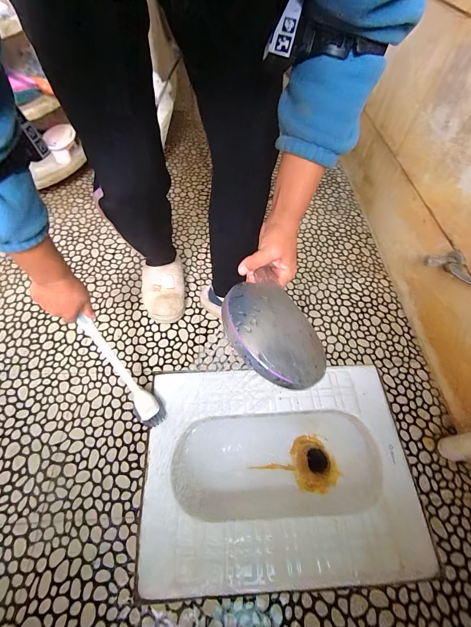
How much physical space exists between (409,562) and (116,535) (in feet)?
1.850

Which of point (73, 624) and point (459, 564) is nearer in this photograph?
point (73, 624)

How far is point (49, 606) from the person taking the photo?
47.8 cm

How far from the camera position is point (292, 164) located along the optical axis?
0.347 meters

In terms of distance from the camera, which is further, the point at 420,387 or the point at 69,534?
the point at 420,387

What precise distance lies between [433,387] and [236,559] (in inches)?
23.65

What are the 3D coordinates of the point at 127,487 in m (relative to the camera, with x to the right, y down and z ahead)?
(-0.226, 0.363, 0.576)

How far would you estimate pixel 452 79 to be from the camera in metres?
0.638

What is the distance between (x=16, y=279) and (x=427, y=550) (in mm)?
1210

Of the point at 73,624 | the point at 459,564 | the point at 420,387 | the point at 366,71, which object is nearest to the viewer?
the point at 366,71

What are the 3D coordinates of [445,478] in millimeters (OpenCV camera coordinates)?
(457, 361, 603)

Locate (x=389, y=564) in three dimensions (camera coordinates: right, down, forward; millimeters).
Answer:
(293, 478, 525)

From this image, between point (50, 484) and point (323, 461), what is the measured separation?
2.186 feet

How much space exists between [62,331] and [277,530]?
0.706 metres

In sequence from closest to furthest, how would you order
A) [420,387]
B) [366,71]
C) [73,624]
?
[366,71] → [73,624] → [420,387]

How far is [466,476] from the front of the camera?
602mm

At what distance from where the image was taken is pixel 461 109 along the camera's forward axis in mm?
615

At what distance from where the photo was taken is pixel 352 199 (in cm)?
108.9

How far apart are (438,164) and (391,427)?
2.122ft

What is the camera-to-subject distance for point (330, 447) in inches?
30.00

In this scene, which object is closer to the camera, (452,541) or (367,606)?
(367,606)

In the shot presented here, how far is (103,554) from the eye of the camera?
1.702ft

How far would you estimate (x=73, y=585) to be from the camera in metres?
0.495
